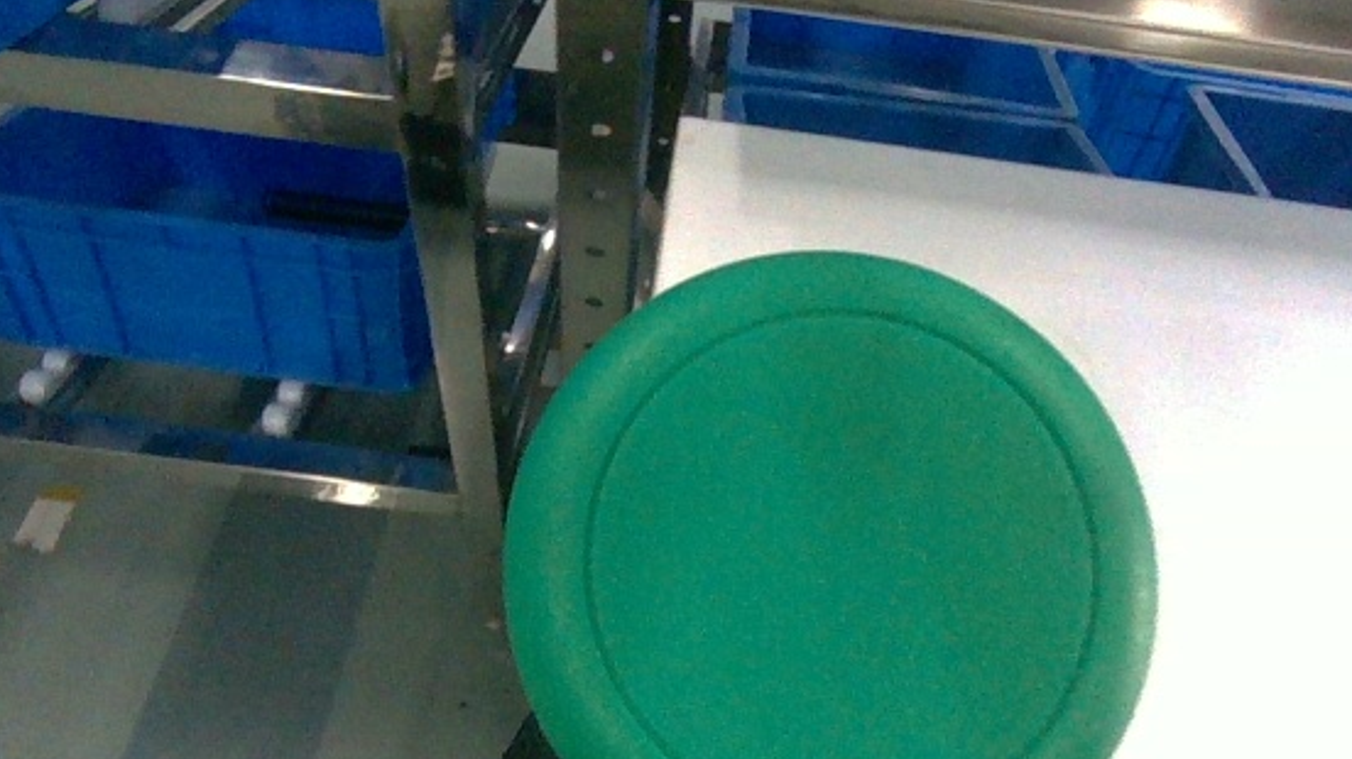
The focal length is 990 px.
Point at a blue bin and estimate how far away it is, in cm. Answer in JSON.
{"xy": [1037, 138], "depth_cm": 96.0}
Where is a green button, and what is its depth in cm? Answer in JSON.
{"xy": [831, 552], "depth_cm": 6.4}
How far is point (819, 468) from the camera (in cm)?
6.4
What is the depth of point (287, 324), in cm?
87.8
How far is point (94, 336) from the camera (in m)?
0.910
